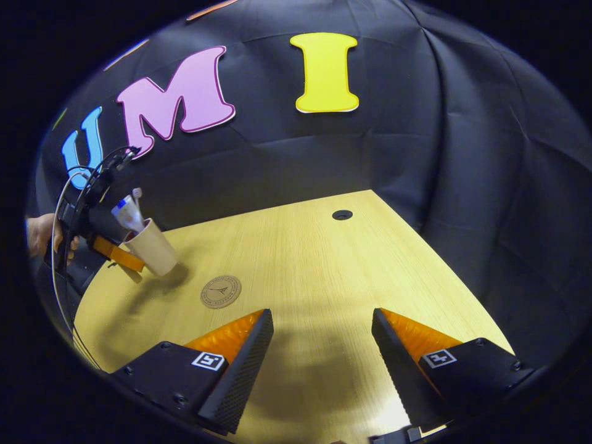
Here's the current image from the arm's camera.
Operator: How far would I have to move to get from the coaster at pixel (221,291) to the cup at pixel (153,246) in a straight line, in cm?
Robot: 16.2 cm
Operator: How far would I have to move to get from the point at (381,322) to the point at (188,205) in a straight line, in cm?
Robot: 63.0 cm
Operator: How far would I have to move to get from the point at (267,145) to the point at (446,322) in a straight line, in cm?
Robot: 55.7 cm
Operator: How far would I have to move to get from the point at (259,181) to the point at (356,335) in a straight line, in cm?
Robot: 48.2 cm
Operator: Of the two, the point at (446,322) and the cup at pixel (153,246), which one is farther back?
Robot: the cup at pixel (153,246)
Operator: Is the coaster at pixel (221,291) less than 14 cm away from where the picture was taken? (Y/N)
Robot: N
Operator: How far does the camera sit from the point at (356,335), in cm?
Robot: 21.3 cm
